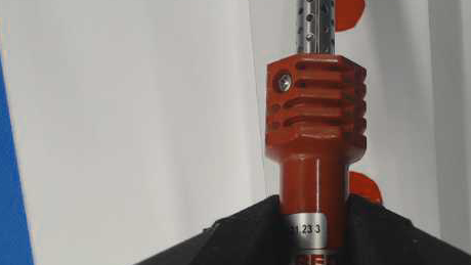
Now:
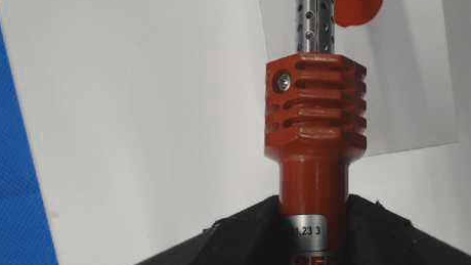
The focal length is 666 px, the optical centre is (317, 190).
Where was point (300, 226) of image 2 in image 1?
moved
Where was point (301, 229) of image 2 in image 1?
moved
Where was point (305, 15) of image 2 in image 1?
moved
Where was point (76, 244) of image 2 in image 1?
out of view
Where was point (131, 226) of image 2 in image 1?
out of view
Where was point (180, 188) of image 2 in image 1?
out of view
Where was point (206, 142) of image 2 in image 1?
out of view
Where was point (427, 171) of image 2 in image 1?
out of view
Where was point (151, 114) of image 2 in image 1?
out of view
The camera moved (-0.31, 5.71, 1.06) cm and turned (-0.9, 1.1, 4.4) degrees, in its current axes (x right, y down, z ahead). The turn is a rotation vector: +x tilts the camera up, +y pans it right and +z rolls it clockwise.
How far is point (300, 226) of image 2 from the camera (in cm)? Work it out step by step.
In image 1: it moved, so can't triangulate
Depth by eye ~ 14.6 cm
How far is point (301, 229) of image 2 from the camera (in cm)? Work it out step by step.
In image 1: it moved, so can't triangulate
Depth by eye ~ 14.6 cm
